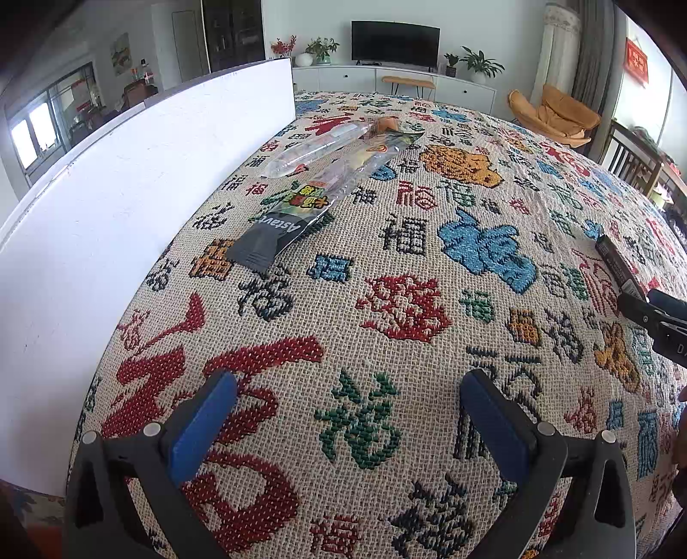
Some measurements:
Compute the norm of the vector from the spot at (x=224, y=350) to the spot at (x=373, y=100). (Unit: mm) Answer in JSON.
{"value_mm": 497}

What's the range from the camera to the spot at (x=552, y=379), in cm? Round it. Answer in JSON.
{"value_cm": 10}

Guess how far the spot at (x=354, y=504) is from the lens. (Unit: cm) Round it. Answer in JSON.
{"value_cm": 8}

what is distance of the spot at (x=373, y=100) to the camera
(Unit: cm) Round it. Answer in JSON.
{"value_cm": 40}

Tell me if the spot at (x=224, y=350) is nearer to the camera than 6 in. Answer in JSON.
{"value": true}

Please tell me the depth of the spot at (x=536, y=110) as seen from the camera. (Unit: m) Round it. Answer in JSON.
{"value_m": 1.30}

